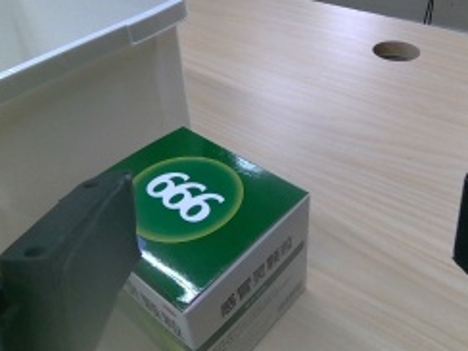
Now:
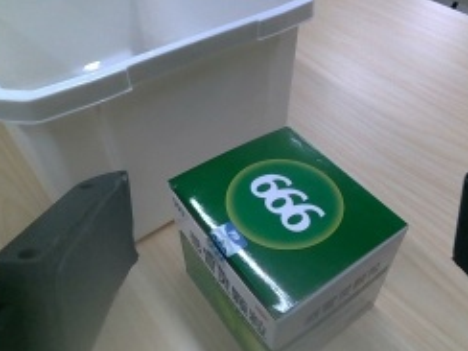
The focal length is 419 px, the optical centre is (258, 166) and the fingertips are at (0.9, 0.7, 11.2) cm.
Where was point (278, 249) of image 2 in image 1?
[179, 242]
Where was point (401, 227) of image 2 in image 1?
[302, 196]
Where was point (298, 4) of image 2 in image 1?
[168, 5]
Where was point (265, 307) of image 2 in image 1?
[171, 302]
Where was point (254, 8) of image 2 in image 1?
[123, 16]
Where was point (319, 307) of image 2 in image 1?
[233, 293]
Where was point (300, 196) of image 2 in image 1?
[198, 188]
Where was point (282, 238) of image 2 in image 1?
[183, 231]
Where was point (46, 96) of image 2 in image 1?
out of view
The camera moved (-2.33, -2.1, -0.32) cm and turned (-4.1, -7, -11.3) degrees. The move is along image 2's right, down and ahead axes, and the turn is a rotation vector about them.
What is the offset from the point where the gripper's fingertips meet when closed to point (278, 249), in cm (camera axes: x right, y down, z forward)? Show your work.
Match in image 1: (179, 242)
Lens distortion: small
Corrected for the turn = (179, 242) rotated by (4.1, 7, 11.3) degrees = (221, 199)
Shift in x = 221 - 278 = -57 px
Pixels from centre = 221 - 258 = -37 px
Depth = (focal length × move right - pixels from centre × move ahead) / shift = (419 × (-2.33) - (-37) × (-0.32)) / (-57) = (-976.27 - 11.84) / (-57) = -988.11 / (-57) = 17.3 cm
Right of the camera = (x - centre x) × depth / focal length = (278 - 258) × 17.3 / 419 = 0.8 cm
Down from the camera = (y - centre y) × depth / focal length = (249 - 166) × 17.3 / 419 = 3.4 cm
Offset = (right, down, depth) - fingertips = (0.8, 3.4, 17.3) - (0.9, 0.7, 11.2) = (-0.1, 2.7, 6.1) cm
Is that point where the fingertips would close? no
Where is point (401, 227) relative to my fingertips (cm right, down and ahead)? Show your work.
Match in image 1: (302, 196)
Lens distortion: small
Corrected for the turn = (302, 196) rotated by (4.1, 7, 11.3) degrees = (350, 180)
Shift in x = 350 - 401 = -51 px
Pixels from centre = 350 - 258 = 92 px
Depth = (focal length × move right - pixels from centre × move ahead) / shift = (419 × (-2.33) - 92 × (-0.32)) / (-51) = (-976.27 - (-29.44)) / (-51) = -946.83 / (-51) = 18.6 cm
Right of the camera = (x - centre x) × depth / focal length = (401 - 258) × 18.6 / 419 = 6.3 cm
Down from the camera = (y - centre y) × depth / focal length = (227 - 166) × 18.6 / 419 = 2.7 cm
Offset = (right, down, depth) - fingertips = (6.3, 2.7, 18.6) - (0.9, 0.7, 11.2) = (5.4, 2.0, 7.4) cm
Is that point where the fingertips would close? no
